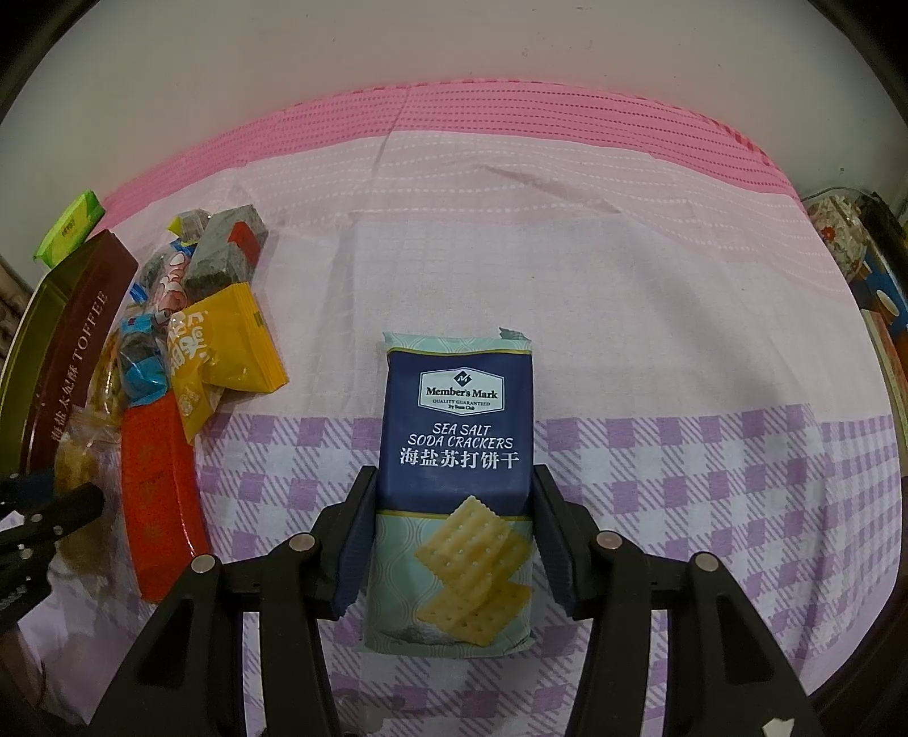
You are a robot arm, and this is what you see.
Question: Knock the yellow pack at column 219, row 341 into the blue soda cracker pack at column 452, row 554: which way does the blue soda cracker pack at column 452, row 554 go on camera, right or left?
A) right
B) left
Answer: A)

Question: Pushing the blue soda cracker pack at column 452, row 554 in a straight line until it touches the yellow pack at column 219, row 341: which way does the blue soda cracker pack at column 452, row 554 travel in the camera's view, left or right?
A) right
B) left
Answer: B)

